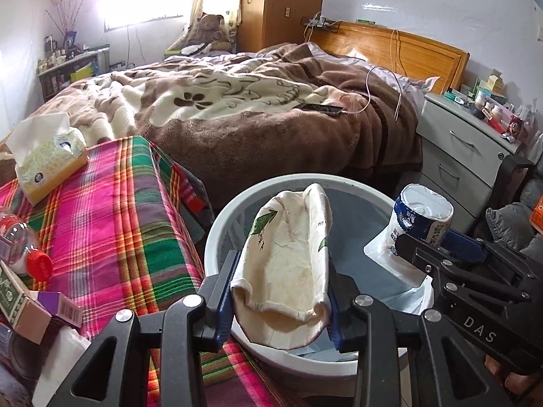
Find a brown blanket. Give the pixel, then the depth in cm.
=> (245, 106), 65.8 cm
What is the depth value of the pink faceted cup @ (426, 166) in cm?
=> No pink faceted cup in this image
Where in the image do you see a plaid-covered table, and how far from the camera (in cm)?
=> (118, 217), 21.5 cm
